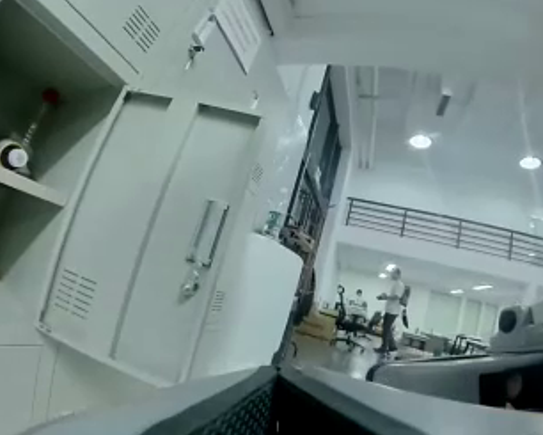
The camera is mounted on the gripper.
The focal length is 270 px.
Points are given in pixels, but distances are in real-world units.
Distance between point <471, 240> and point <373, 199> please
approximately 2.18 m

Answer this for the image: point <201, 237> closer to the camera than point <471, 240>?
yes

Tell me how far it is between point <492, 32> and point <132, 29>.
approximately 1.90 m

How far into the scene is point <492, 32>, counting from the camera?
approximately 1.16 m

Point <352, 77> is how far from point <201, 237>?
approximately 5.19 m

